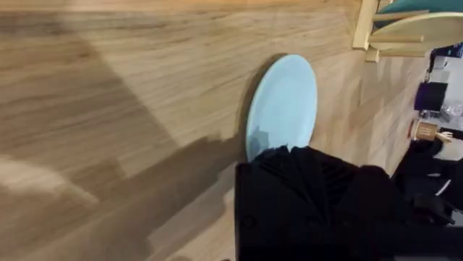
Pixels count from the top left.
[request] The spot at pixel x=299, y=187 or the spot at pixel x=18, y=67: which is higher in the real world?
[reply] It's the spot at pixel x=299, y=187.
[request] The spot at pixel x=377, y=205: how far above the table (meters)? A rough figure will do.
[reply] Its height is 0.10 m.
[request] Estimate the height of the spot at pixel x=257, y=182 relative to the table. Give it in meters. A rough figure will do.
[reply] Its height is 0.06 m.
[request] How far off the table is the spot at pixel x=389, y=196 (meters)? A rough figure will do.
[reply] Its height is 0.11 m.
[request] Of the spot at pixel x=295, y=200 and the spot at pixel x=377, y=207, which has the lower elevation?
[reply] The spot at pixel x=295, y=200 is lower.
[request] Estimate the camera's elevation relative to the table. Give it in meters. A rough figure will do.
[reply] The camera is at 0.12 m.
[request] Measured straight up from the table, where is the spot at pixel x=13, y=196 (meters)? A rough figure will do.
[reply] It's 0.00 m up.
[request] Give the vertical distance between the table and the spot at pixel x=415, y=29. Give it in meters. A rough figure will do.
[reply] It's 0.06 m up.
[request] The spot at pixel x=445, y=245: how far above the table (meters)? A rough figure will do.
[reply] It's 0.13 m up.
